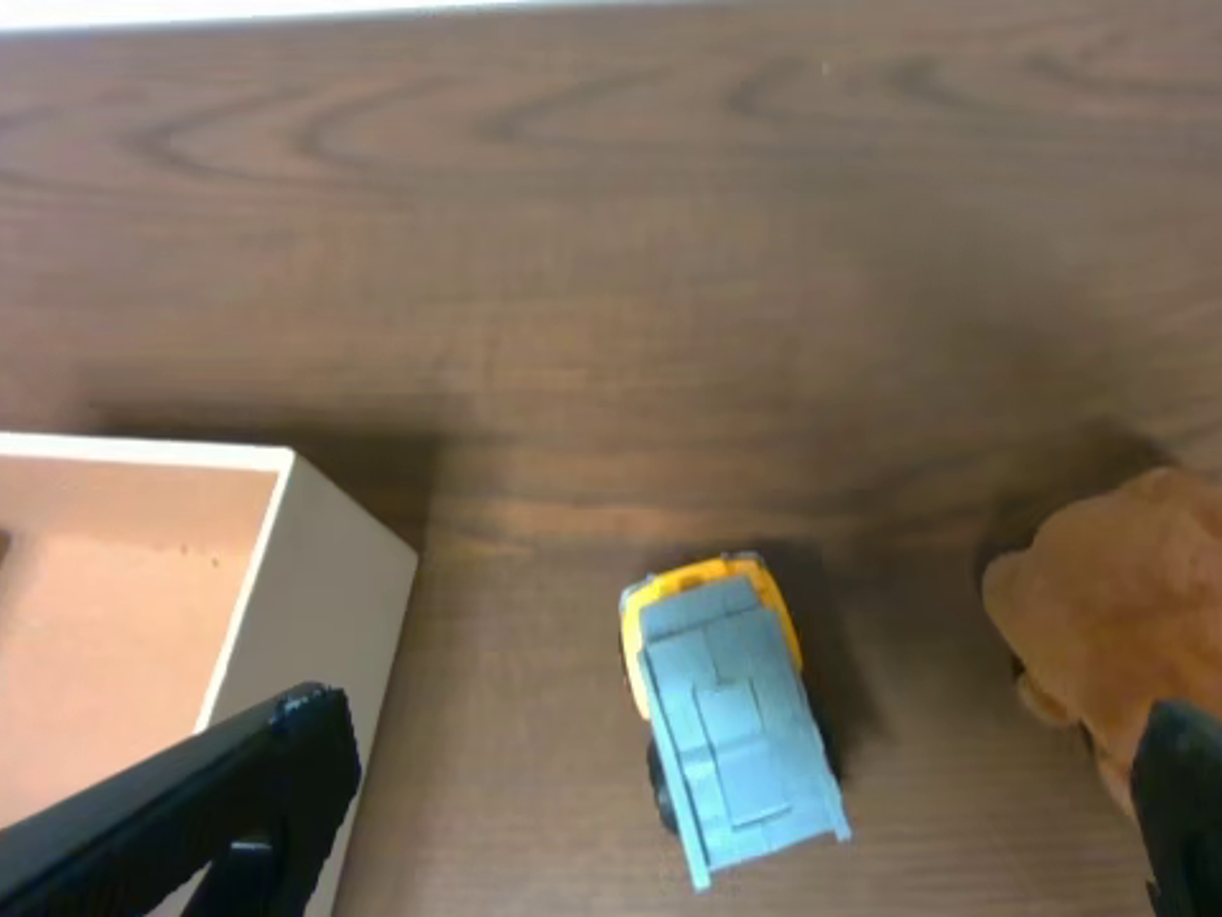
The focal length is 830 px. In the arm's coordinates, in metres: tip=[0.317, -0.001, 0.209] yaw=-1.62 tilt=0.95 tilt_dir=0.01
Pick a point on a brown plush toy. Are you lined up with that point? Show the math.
Brown plush toy: pixel (1151, 607)
Spot straight below the gripper: (780, 871)
Offset right in the picture ≈ 0.113 m
Offset up in the picture ≈ 0.066 m
Picture right, in the arm's axes = (cos(yaw), sin(yaw)) = (cos(-1.62), sin(-1.62)) = (-0.049, -0.999)
Picture up, in the arm's axes = (-sin(yaw), cos(yaw)) = (0.999, -0.049)
Move = offset right × picture right + offset up × picture up = 0.113 × (-0.049, -0.999) + 0.066 × (0.999, -0.049) = (0.060, -0.116) m
New position = tip + move = (0.317, -0.001) + (0.060, -0.116) = (0.377, -0.117) m
Distance to move = √(0.060² + (-0.116)²) = 0.131 m
Lined up (within 0.02 m)? 0.131 ≥ 0.02, so no
